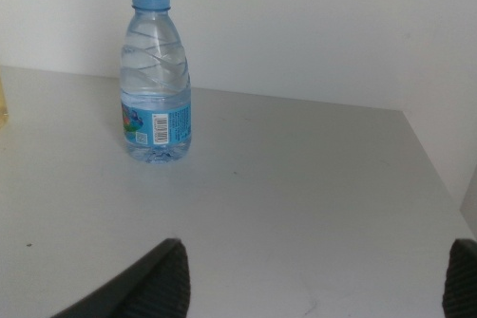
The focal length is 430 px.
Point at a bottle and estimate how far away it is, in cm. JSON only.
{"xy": [155, 75], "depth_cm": 40.3}
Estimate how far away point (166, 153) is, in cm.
44.2
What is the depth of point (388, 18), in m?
0.60
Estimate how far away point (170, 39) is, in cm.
40.2
